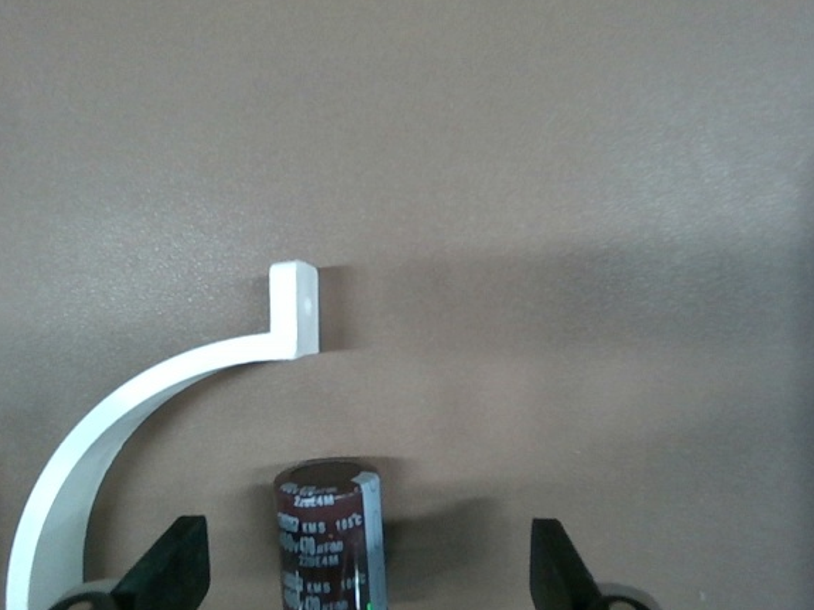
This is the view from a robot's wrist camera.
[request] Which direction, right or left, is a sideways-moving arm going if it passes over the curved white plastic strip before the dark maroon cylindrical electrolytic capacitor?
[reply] right
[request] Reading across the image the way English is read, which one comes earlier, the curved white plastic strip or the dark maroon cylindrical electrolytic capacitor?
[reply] the curved white plastic strip
